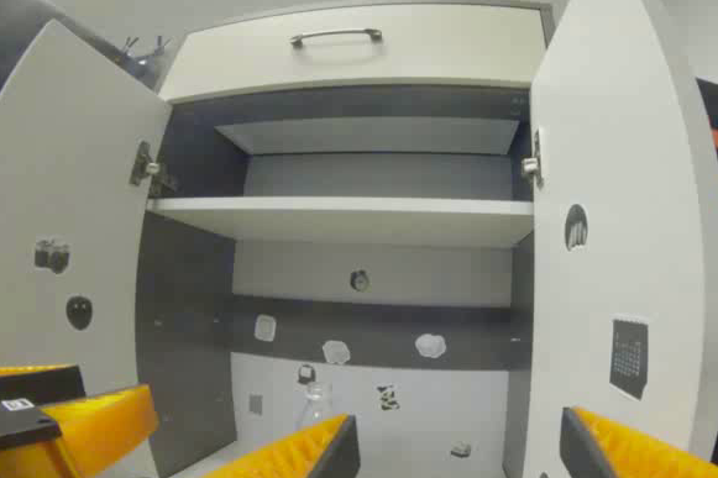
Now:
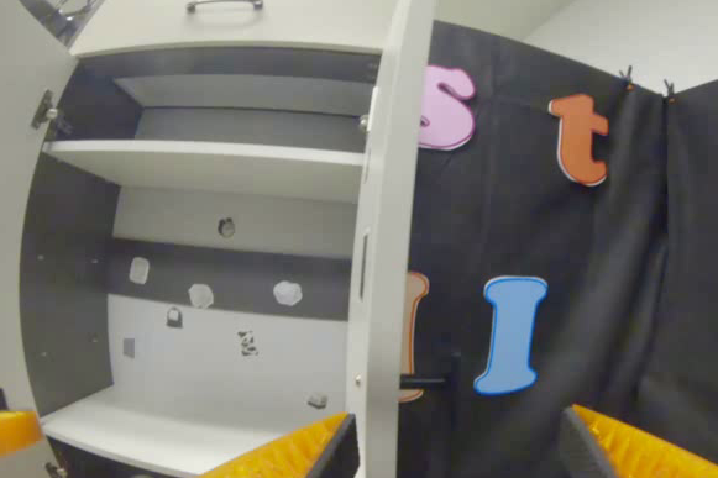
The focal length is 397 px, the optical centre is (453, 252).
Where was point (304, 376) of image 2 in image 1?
[454, 428]
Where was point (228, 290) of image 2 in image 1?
[364, 345]
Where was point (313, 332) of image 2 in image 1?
[460, 384]
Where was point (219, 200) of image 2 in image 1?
[349, 252]
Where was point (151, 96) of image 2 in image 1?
[259, 144]
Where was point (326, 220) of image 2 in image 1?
[471, 268]
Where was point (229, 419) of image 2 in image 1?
[369, 473]
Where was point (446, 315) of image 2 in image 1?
hidden
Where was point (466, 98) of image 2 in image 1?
hidden
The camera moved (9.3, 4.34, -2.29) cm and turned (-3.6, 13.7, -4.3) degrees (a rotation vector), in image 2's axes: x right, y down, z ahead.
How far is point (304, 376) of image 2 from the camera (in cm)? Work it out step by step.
Match in image 1: (454, 428)
Lens distortion: too large to triangulate
Depth by eye ≈ 64.7 cm
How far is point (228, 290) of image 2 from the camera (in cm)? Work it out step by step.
Match in image 1: (364, 345)
Lens distortion: too large to triangulate
Depth by eye ≈ 61.6 cm
